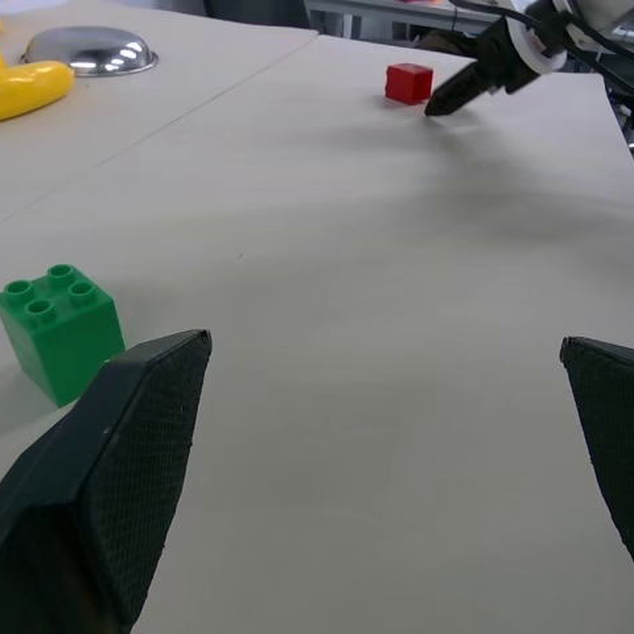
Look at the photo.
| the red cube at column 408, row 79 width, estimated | 5 cm |
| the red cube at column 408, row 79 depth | 53 cm |
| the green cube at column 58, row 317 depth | 19 cm |
